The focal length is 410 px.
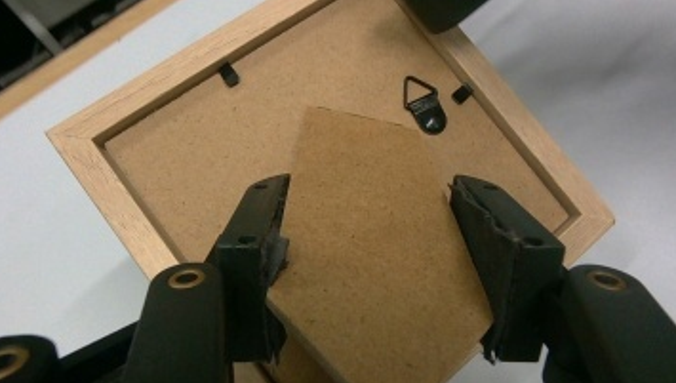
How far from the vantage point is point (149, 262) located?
95 mm

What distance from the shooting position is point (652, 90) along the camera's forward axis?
17.9cm

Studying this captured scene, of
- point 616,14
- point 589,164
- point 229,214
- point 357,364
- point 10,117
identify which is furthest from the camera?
point 10,117

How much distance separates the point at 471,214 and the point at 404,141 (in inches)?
1.24

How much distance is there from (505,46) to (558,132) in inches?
2.56

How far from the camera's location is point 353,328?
2.66 inches

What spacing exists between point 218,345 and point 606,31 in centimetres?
23.7

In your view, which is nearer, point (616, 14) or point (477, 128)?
point (477, 128)

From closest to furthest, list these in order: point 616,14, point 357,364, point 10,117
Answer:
point 357,364, point 616,14, point 10,117

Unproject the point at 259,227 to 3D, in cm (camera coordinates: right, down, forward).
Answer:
(-1.4, 0.6, 7.3)

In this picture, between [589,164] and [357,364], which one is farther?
[589,164]

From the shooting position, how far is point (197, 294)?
0.063m

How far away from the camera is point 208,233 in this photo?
0.102 meters

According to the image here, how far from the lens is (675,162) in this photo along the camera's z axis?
0.516 feet

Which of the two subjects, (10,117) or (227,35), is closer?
(227,35)

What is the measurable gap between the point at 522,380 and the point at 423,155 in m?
0.079

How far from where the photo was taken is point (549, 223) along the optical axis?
0.119 meters

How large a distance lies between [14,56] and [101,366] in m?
1.840

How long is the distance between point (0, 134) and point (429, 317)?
0.350 m

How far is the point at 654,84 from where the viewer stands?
18.0cm

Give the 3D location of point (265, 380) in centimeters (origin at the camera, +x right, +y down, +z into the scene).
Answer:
(-1.6, 4.2, 9.1)

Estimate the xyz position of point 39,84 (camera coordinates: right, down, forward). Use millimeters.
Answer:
(-270, -96, 368)

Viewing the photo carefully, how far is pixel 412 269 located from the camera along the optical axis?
0.253ft
